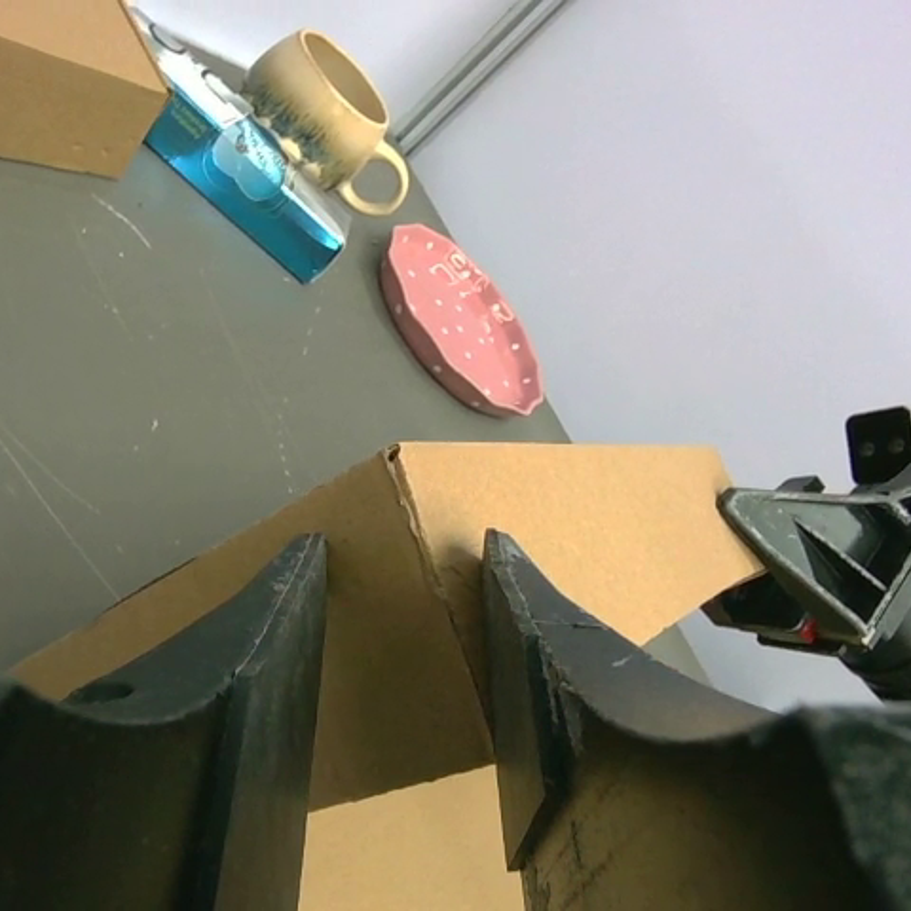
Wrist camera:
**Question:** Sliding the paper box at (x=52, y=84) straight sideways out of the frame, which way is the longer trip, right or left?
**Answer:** Right

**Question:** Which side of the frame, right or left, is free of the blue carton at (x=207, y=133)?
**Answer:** Right

